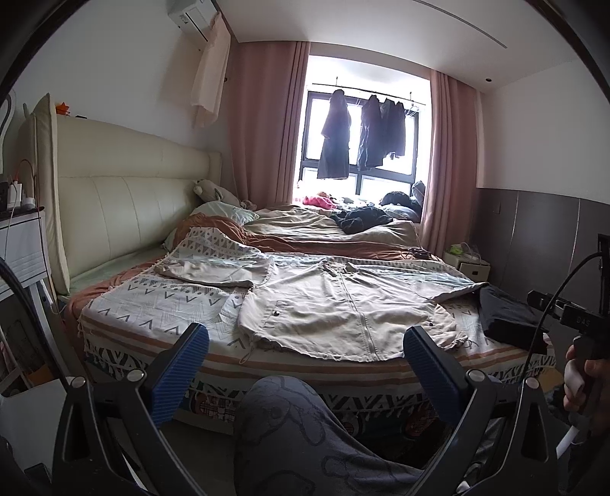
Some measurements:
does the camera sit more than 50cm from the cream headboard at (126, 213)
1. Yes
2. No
1.

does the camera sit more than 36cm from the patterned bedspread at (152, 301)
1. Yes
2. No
1.

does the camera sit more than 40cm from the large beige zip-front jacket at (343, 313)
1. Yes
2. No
1.

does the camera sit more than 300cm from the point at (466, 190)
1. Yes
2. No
2.

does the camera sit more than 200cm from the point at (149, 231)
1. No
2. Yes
1.

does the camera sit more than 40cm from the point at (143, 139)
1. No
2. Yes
2.

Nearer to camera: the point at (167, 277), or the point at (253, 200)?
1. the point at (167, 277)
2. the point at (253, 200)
1.

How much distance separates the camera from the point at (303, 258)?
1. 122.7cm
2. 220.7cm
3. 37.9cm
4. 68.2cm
1.

